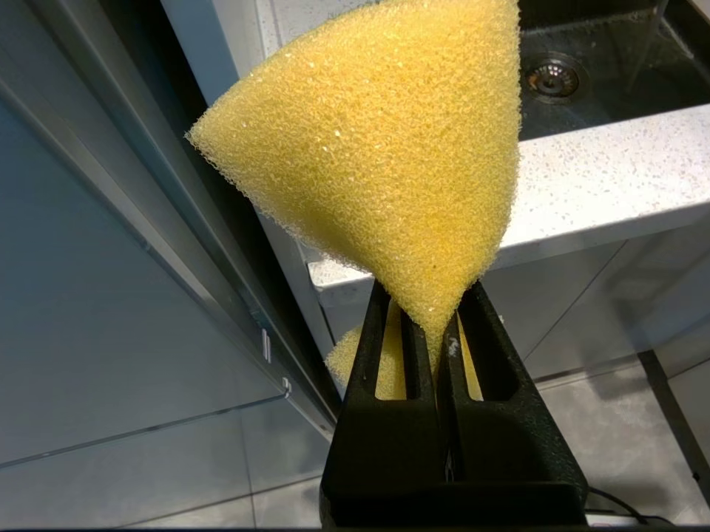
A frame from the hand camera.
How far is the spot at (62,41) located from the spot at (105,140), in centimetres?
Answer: That's roughly 3.6 centimetres.
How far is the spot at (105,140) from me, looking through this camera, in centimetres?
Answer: 18.2 centimetres, roughly.
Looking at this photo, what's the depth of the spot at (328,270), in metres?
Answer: The spot at (328,270) sits about 0.378 metres away.
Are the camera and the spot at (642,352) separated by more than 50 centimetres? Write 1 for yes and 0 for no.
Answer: 1
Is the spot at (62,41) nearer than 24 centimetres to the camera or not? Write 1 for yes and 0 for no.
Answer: 1
